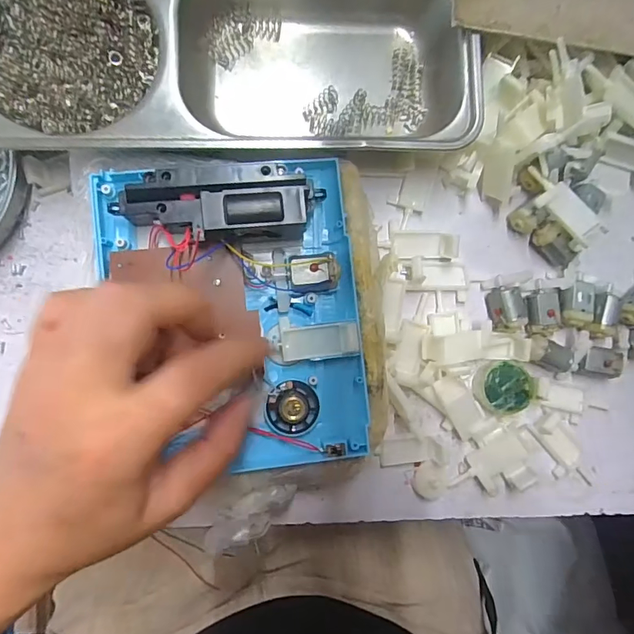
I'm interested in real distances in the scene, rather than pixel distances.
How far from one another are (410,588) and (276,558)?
0.107m

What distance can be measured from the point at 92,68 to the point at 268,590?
35.7 centimetres

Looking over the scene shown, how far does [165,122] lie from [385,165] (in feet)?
0.438

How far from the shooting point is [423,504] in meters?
0.292

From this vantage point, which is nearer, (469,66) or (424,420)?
(469,66)

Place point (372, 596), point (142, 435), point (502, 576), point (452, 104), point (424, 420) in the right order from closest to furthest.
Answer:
point (142, 435)
point (452, 104)
point (424, 420)
point (372, 596)
point (502, 576)

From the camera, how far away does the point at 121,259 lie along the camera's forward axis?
0.794 ft

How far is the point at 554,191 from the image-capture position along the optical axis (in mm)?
275

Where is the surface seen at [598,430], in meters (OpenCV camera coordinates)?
(0.188, 0.076, 0.306)

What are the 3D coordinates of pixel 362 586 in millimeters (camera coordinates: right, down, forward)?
(35, 206, 350)

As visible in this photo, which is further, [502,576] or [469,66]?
[502,576]

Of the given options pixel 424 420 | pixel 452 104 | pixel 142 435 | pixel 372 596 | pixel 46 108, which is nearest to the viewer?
pixel 142 435

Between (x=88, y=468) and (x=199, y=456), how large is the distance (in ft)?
0.161

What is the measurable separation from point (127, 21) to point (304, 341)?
0.196 metres

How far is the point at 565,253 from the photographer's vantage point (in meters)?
0.289

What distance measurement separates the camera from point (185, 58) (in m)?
0.271

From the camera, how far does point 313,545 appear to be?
355 millimetres

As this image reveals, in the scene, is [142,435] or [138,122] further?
[138,122]

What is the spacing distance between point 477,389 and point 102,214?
0.244 m

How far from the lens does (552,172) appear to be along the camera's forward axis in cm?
28.1

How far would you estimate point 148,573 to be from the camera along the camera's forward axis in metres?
0.324

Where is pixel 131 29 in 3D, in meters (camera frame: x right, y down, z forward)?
(-0.099, -0.155, 0.246)

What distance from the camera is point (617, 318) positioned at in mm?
288
